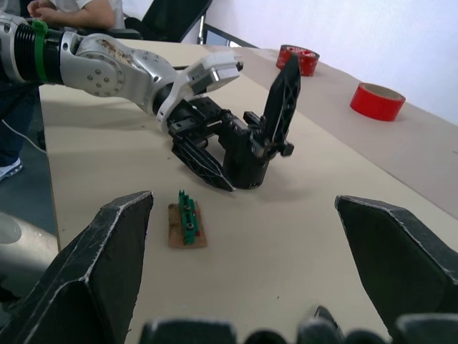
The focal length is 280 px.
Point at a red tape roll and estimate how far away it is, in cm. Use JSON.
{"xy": [376, 102], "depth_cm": 55.0}
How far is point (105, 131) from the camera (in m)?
0.33
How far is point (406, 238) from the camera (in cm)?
6.8
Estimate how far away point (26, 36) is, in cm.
27.8
